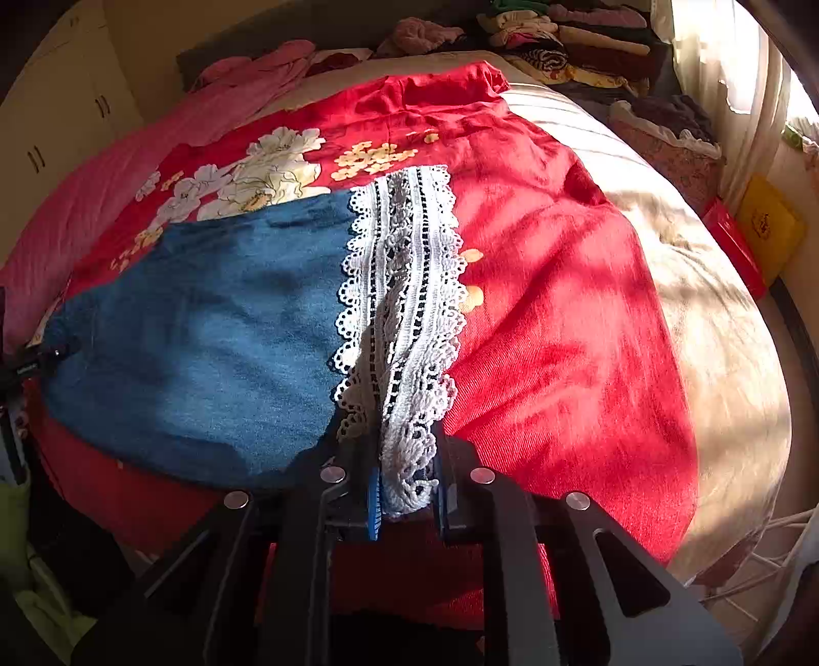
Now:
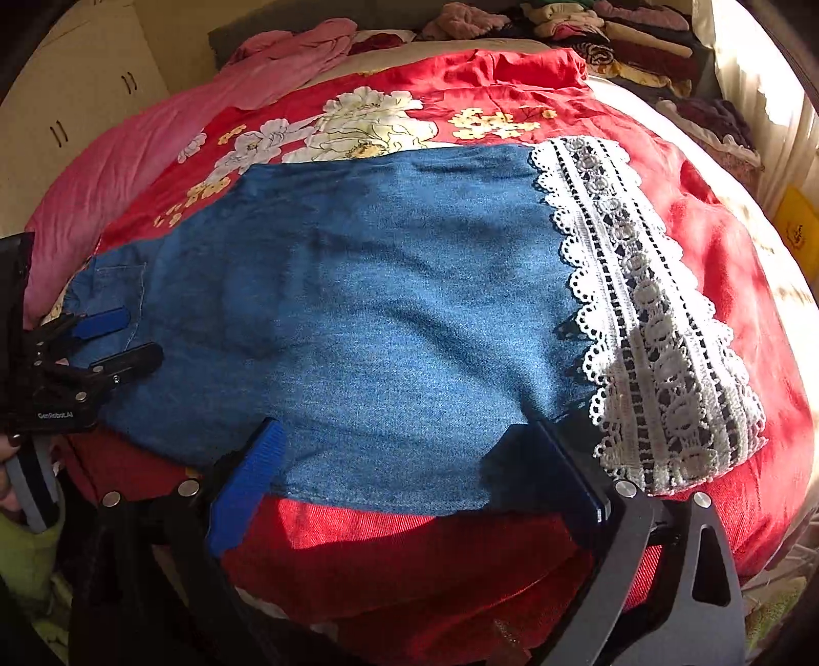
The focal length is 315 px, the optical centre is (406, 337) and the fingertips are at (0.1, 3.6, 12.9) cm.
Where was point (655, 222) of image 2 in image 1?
[445, 243]
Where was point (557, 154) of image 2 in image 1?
[377, 194]
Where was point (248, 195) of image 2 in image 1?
[165, 251]
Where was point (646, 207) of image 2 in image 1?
[441, 229]
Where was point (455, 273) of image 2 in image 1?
[262, 318]
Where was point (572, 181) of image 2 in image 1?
[381, 219]
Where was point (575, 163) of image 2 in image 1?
[390, 199]
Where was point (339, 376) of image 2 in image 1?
[184, 396]
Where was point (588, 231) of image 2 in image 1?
[370, 269]
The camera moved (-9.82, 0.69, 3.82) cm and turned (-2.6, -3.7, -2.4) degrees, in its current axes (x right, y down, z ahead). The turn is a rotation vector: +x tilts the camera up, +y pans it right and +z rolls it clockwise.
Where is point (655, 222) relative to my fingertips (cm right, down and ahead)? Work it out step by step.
Match in image 1: (445, 243)
Lens distortion: too large to triangulate
Depth by eye: about 12.0 cm
Right of the camera: about 13.3 cm
Down from the camera: about -6.1 cm
Offset = (right, down, depth) - fingertips = (13.3, -6.1, 12.0) - (0.1, 3.6, 12.9) = (13.2, -9.7, -0.9) cm
Between the fingers? no
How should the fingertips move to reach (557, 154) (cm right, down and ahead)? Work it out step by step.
Match in image 1: (377, 194)
Lens distortion: too large to triangulate
Depth by eye: about 15.7 cm
Right of the camera: about 9.5 cm
Down from the camera: about -11.5 cm
Offset = (right, down, depth) - fingertips = (9.5, -11.5, 15.7) - (0.1, 3.6, 12.9) = (9.4, -15.1, 2.8) cm
Between the fingers? no
